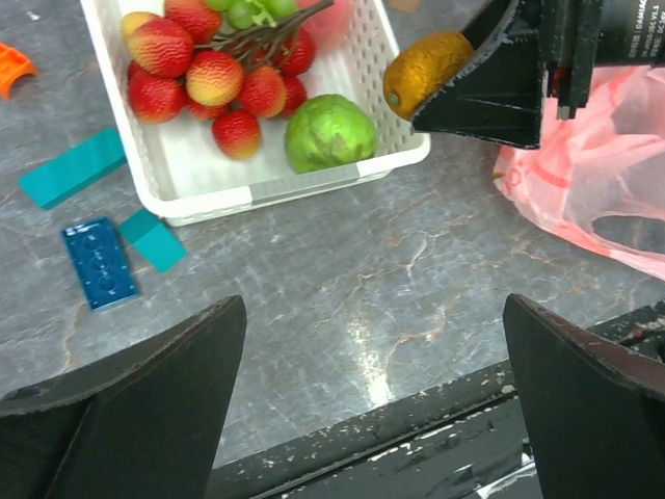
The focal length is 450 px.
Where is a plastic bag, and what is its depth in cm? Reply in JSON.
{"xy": [601, 172], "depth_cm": 47.8}
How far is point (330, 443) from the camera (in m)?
0.365
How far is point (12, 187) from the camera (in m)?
0.326
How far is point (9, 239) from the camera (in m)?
0.319
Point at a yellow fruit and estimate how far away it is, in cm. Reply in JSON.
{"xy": [429, 62], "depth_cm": 26.5}
